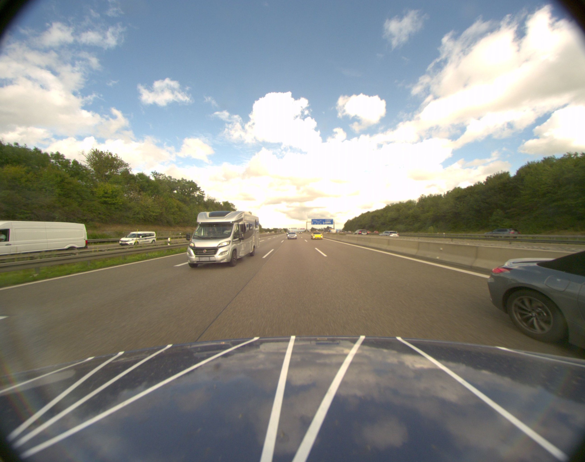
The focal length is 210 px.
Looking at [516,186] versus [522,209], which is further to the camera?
[516,186]

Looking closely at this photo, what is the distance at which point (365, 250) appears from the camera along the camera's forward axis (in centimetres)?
1483

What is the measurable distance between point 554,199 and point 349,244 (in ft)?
155

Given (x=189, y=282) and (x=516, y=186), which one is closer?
(x=189, y=282)

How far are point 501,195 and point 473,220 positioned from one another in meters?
8.15

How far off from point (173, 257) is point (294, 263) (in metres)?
10.3

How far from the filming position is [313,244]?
2261cm

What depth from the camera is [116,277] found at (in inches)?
331

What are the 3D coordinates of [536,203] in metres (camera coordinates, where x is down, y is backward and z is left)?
(-6.25, -43.42, -51.32)

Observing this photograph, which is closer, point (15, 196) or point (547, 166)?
point (15, 196)

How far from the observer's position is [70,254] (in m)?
12.9

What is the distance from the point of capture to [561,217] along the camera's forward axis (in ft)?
123

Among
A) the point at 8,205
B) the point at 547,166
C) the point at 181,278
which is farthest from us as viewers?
the point at 547,166

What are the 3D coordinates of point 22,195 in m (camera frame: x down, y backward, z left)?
(-4.04, -22.03, 29.11)

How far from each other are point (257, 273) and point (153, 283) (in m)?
3.66

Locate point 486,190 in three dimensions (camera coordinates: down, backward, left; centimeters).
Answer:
(-1123, -5351, -5023)

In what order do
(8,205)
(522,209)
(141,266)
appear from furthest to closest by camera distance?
(522,209)
(8,205)
(141,266)

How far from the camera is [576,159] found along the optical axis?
39440 mm

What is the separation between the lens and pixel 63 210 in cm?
2567

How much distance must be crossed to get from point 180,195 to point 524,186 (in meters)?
88.0

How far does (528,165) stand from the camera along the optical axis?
49.9 meters

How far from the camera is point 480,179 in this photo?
61.7 meters

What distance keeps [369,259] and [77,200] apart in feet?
125
